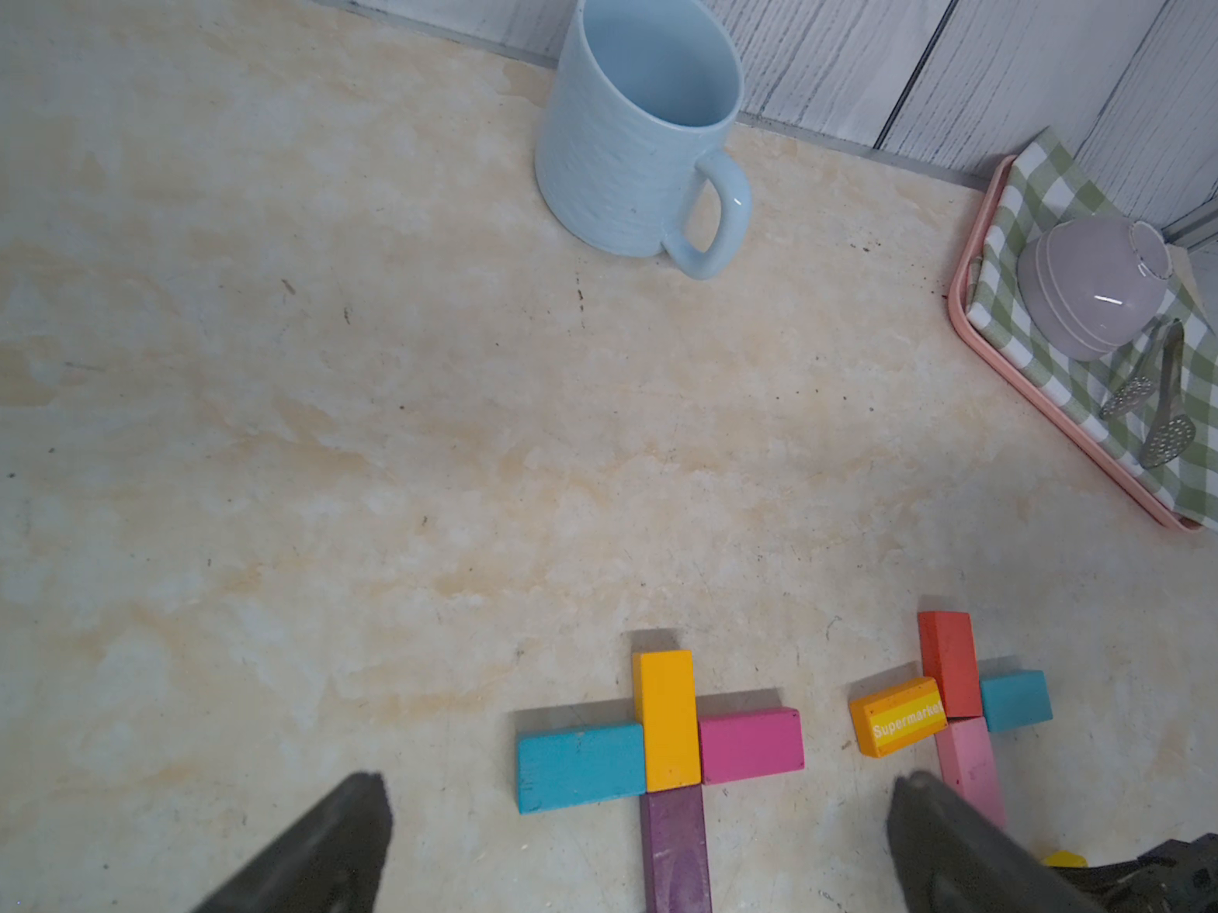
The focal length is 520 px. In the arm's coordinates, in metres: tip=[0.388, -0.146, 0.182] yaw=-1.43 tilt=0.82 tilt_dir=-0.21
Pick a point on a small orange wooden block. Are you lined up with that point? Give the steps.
Small orange wooden block: pixel (898, 715)
Going straight down, the gripper lands at: (497, 701)
Gap right in the picture: about 0.225 m
Gap up in the picture: about -0.012 m
Picture right, in the arm's axes = (cos(yaw), sin(yaw)) = (cos(-1.43), sin(-1.43)) = (0.140, -0.990)
Picture up, in the arm's axes = (-sin(yaw), cos(yaw)) = (0.990, 0.140)
Move = gap right * picture right + gap up * picture up = 0.225 * (0.140, -0.990) + (-0.012) * (0.990, 0.140) = (0.020, -0.224) m
New position = tip + move = (0.388, -0.146) + (0.020, -0.224) = (0.408, -0.370) m
Length of the move = sqrt(0.020^2 + (-0.224)^2) = 0.225 m
Lined up (within 0.02 m)? 0.225 >= 0.02, so no
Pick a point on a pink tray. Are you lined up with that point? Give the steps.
Pink tray: pixel (971, 334)
Going straight down, the gripper lands at: (497, 701)
Gap right in the picture: about 0.341 m
Gap up in the picture: about 0.242 m
Picture right, in the arm's axes = (cos(yaw), sin(yaw)) = (cos(-1.43), sin(-1.43)) = (0.140, -0.990)
Picture up, in the arm's axes = (-sin(yaw), cos(yaw)) = (0.990, 0.140)
Move = gap right * picture right + gap up * picture up = 0.341 * (0.140, -0.990) + 0.242 * (0.990, 0.140) = (0.287, -0.304) m
New position = tip + move = (0.388, -0.146) + (0.287, -0.304) = (0.675, -0.450) m
Length of the move = sqrt(0.287^2 + (-0.304)^2) = 0.418 m
Lined up (within 0.02 m)? 0.418 >= 0.02, so no
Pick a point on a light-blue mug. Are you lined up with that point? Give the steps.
Light-blue mug: pixel (624, 153)
Going straight down, the gripper lands at: (497, 701)
Gap right in the picture: about 0.036 m
Gap up in the picture: about 0.246 m
Picture right, in the arm's axes = (cos(yaw), sin(yaw)) = (cos(-1.43), sin(-1.43)) = (0.140, -0.990)
Picture up, in the arm's axes = (-sin(yaw), cos(yaw)) = (0.990, 0.140)
Move = gap right * picture right + gap up * picture up = 0.036 * (0.140, -0.990) + 0.246 * (0.990, 0.140) = (0.249, -0.001) m
New position = tip + move = (0.388, -0.146) + (0.249, -0.001) = (0.637, -0.147) m
Length of the move = sqrt(0.249^2 + (-0.001)^2) = 0.249 m
Lined up (within 0.02 m)? 0.249 >= 0.02, so no
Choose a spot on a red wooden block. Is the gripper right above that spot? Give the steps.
Red wooden block: pixel (950, 664)
Going straight down, the gripper lands at: (497, 701)
Gap right in the picture: about 0.272 m
Gap up in the picture: about 0.015 m
Picture right, in the arm's axes = (cos(yaw), sin(yaw)) = (cos(-1.43), sin(-1.43)) = (0.140, -0.990)
Picture up, in the arm's axes = (-sin(yaw), cos(yaw)) = (0.990, 0.140)
Move = gap right * picture right + gap up * picture up = 0.272 * (0.140, -0.990) + 0.015 * (0.990, 0.140) = (0.053, -0.267) m
New position = tip + move = (0.388, -0.146) + (0.053, -0.267) = (0.441, -0.413) m
Length of the move = sqrt(0.053^2 + (-0.267)^2) = 0.272 m
Lined up (within 0.02 m)? 0.272 >= 0.02, so no
